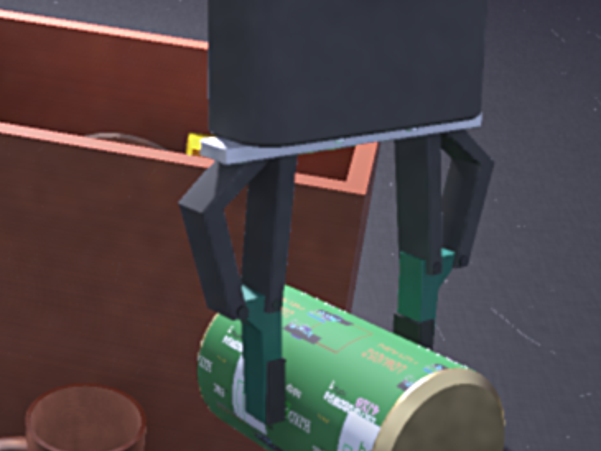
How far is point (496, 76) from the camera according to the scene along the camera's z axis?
1484 millimetres

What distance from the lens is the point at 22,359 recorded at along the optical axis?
0.700 metres

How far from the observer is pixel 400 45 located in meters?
0.408

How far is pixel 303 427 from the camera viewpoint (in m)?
0.426

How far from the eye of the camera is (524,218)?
1127mm

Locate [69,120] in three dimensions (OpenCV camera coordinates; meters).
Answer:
(-0.169, -0.077, 0.832)

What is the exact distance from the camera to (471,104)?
43.6 cm

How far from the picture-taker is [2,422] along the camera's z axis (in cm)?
72.5

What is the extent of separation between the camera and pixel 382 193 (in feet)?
3.731

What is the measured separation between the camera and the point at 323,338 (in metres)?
0.442
